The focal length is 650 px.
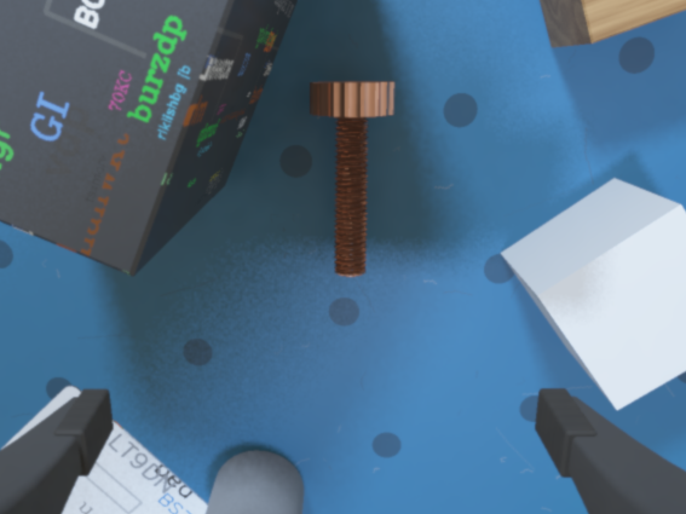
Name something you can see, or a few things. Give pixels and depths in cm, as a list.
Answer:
- box [62,91]: 10.2 cm
- card [126,496]: 23.4 cm
- block [629,289]: 17.0 cm
- cylinder [254,503]: 20.0 cm
- bolt [351,160]: 18.6 cm

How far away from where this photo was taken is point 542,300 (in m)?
0.17

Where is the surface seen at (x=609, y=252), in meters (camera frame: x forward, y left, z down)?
(0.167, -0.067, -0.001)

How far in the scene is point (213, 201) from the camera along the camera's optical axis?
0.670ft

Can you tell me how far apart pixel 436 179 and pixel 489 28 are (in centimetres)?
4.6

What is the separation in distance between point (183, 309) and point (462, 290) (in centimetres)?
9.2

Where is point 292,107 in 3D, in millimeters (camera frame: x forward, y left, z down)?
(196, 16, -46)

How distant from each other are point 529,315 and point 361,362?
57mm

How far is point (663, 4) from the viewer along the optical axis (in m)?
0.16

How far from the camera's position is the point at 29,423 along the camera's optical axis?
0.23 meters

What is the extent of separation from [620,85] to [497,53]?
3.7cm

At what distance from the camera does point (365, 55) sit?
0.19 meters

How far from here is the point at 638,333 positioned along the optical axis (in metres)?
0.17

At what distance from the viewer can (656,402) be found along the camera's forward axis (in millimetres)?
224

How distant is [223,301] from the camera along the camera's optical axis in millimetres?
214
